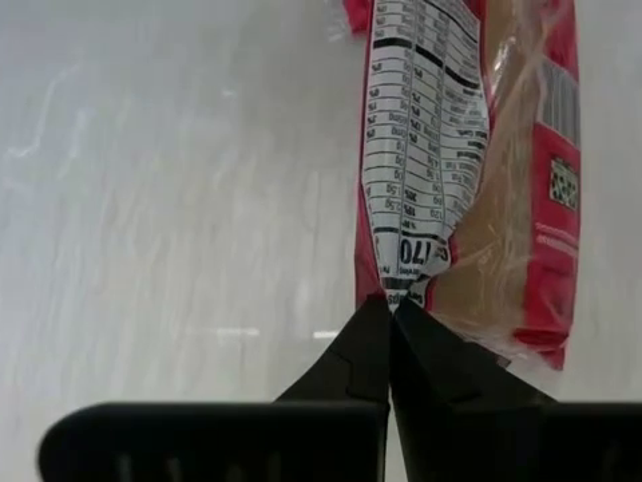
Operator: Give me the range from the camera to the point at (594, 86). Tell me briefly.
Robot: The estimated depth of the point at (594, 86) from the camera is 178 millimetres.
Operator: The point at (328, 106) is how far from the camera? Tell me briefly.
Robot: In camera coordinates, the point at (328, 106) has a depth of 198 millimetres.
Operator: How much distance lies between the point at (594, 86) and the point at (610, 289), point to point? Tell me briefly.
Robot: Between the point at (594, 86) and the point at (610, 289), the distance is 88 millimetres.
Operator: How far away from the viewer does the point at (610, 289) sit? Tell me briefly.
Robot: Measured from the camera, the point at (610, 289) is 160 millimetres away.
